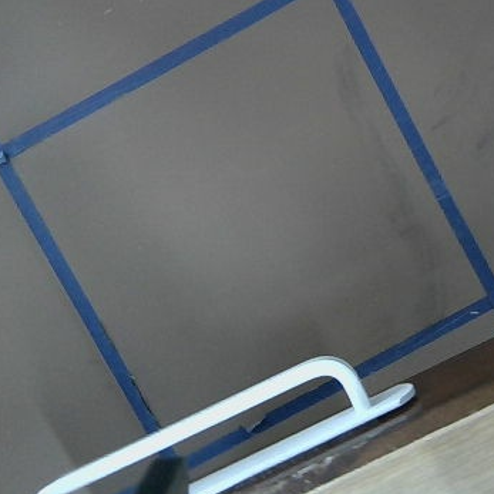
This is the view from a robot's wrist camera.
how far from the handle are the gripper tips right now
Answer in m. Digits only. 0.142
